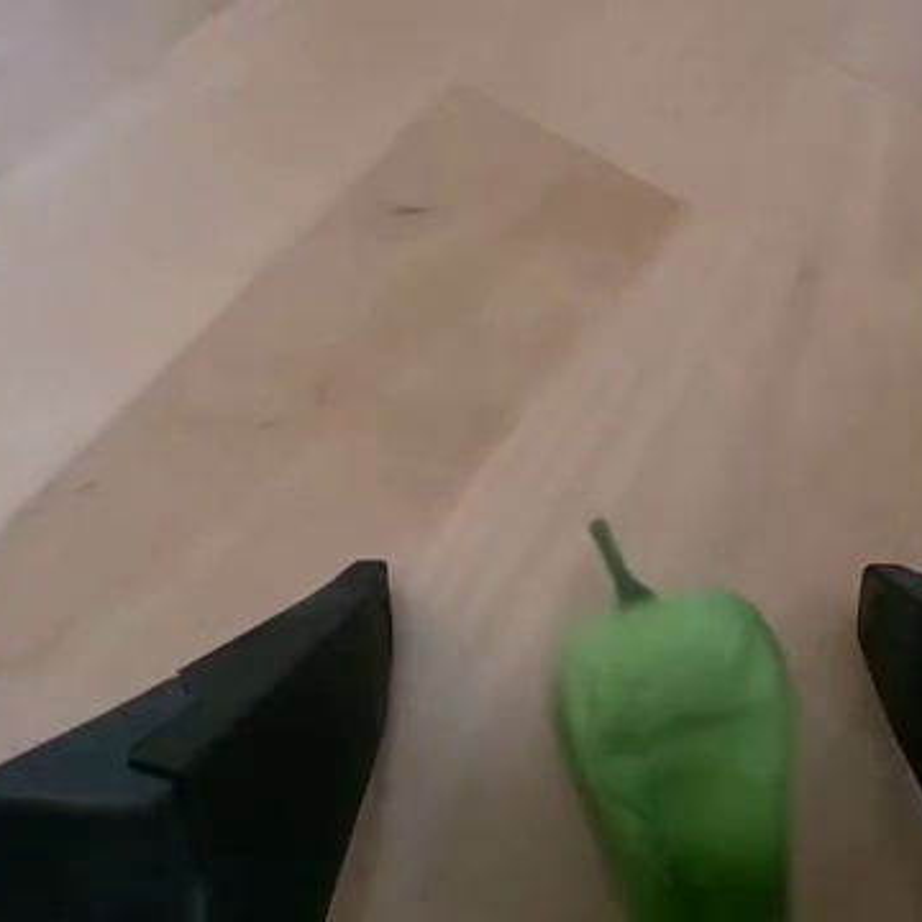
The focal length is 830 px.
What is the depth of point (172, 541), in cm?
10.5
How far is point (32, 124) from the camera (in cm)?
12.7
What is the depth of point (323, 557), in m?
0.105
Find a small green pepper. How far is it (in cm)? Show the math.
Pixel: (674, 731)
Edges: (557, 720), (792, 720)
Span in the image = 792 − 557 = 235 px
Physical span ≈ 2.9 cm
Distance from the camera = focal length × physical span ÷ span in the image = 830 × 2.9 ÷ 235 = 10.2 cm
